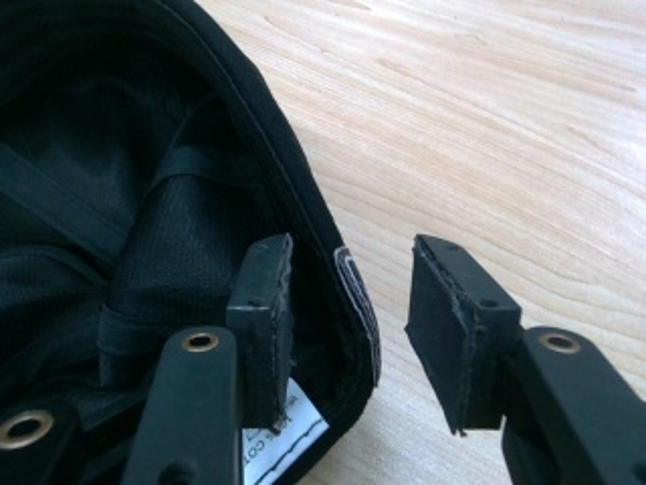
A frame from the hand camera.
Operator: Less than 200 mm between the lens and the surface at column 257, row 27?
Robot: no
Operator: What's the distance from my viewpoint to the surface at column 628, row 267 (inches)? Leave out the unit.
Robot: 7.4
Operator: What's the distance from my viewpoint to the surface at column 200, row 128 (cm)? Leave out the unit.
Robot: 15.4
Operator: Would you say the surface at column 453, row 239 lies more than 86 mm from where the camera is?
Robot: yes
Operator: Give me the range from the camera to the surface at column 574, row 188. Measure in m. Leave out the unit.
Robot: 0.212
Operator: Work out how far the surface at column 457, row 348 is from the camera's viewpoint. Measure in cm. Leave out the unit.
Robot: 8.0
